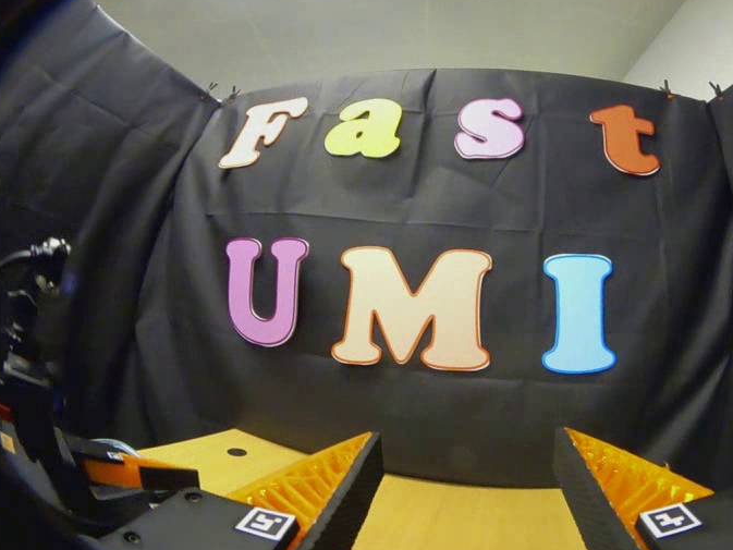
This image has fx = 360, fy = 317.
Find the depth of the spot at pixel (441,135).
988mm
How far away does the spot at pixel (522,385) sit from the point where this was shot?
708mm
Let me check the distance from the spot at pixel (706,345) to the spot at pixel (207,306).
1457mm
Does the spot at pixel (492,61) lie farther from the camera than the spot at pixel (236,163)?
Yes
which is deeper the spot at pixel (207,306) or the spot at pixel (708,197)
The spot at pixel (207,306)
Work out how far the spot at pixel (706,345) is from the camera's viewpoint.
564mm
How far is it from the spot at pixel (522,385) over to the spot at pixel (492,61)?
3094mm
